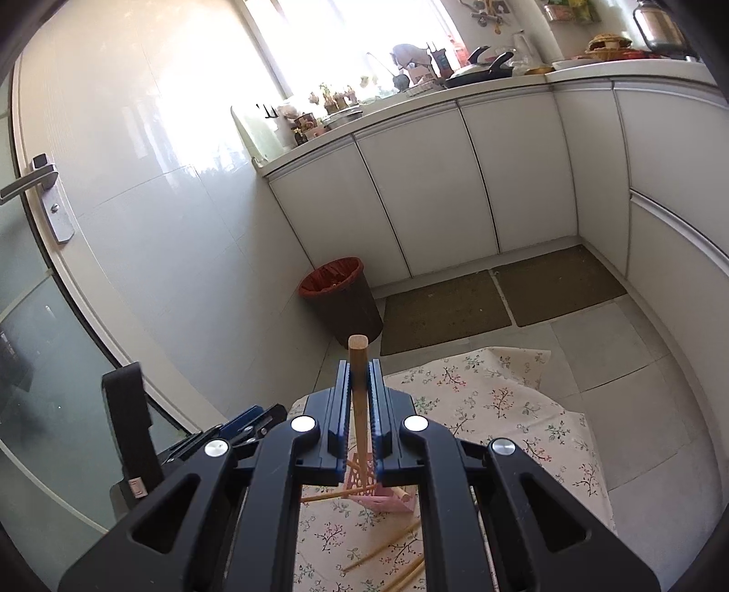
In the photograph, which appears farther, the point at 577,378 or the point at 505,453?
the point at 577,378

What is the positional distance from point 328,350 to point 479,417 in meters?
0.851

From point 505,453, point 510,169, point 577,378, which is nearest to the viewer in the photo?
point 505,453

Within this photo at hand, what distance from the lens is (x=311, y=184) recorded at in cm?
103.7

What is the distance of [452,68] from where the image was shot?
103.7cm

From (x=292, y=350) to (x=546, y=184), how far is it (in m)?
1.174

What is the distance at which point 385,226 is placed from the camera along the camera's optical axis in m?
1.101

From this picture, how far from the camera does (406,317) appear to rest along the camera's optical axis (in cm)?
115.8

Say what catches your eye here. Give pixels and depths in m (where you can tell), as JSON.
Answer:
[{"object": "basket", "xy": [387, 501], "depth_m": 0.293}, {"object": "metal handle", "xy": [42, 178]}]

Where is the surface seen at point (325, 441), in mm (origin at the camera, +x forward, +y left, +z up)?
(74, 10, -40)

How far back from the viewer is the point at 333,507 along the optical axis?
1.243 feet

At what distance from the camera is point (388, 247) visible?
1.156 metres

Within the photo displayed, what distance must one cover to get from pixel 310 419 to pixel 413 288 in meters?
1.229

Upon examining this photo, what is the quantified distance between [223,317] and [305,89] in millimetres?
1409

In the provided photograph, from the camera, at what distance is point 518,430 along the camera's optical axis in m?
0.362

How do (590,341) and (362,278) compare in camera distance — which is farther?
(362,278)

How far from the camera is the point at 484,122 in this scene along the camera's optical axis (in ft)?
2.570

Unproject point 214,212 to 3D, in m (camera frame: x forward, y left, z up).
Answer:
(0.751, 0.447, 0.272)
